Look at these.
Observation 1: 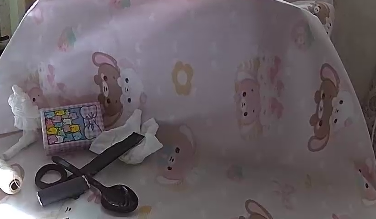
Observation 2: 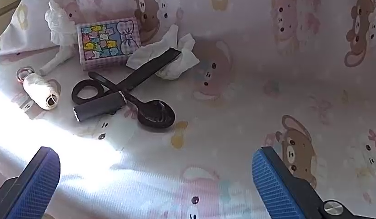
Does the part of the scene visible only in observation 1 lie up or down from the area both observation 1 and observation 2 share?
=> up
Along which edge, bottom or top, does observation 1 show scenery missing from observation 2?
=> top
